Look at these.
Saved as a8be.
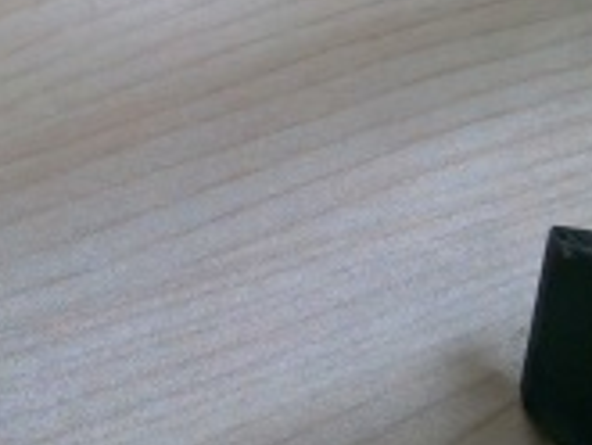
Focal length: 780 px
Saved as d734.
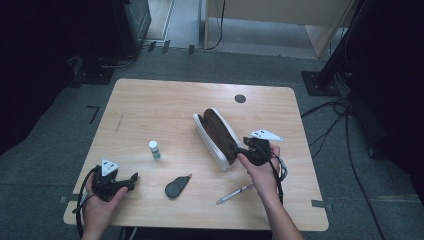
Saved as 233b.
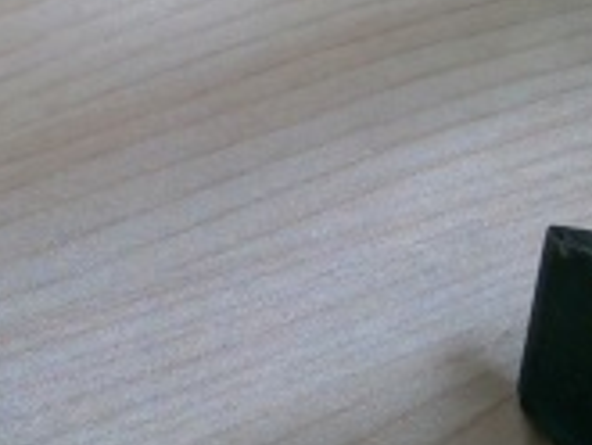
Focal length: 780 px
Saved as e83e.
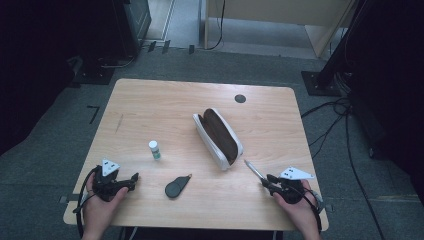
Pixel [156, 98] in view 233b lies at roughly 121 millimetres from the camera.
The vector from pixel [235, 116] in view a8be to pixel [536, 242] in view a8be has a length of 47 millimetres.
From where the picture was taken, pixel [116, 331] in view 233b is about 102 millimetres away.
